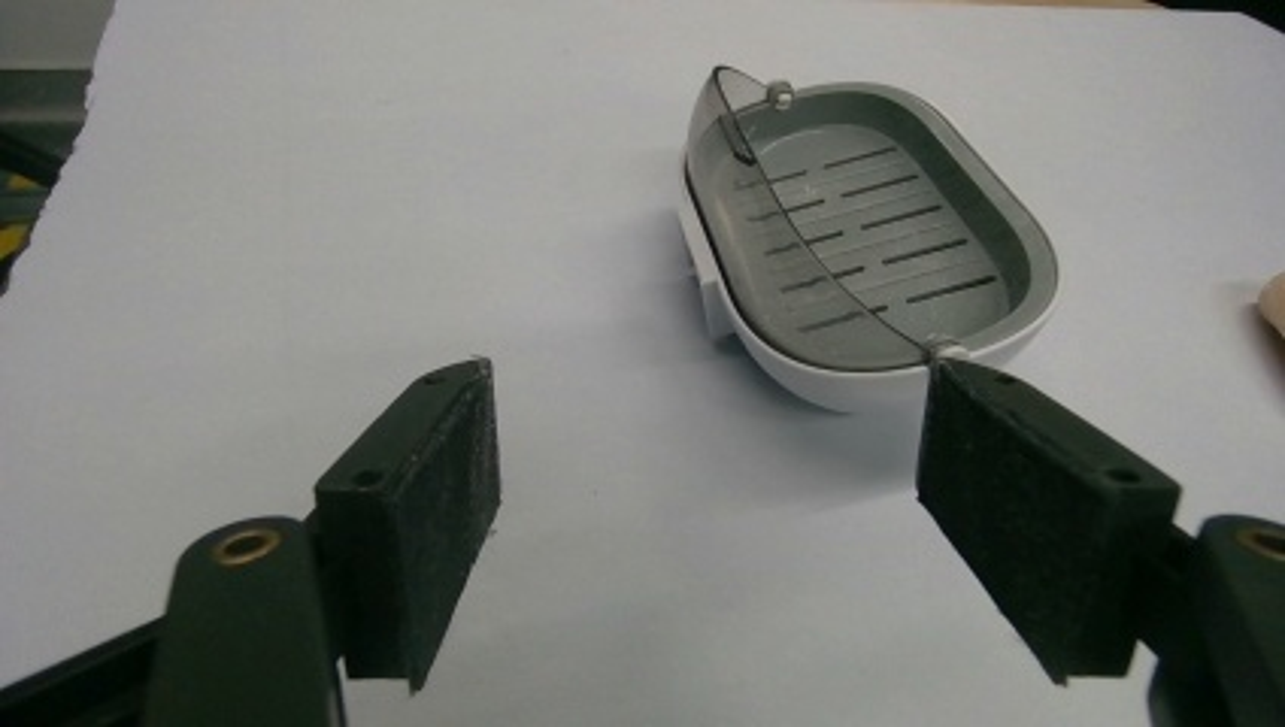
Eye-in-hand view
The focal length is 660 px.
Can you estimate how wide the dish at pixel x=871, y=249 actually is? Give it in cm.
10 cm

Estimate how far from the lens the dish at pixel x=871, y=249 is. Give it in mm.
201 mm

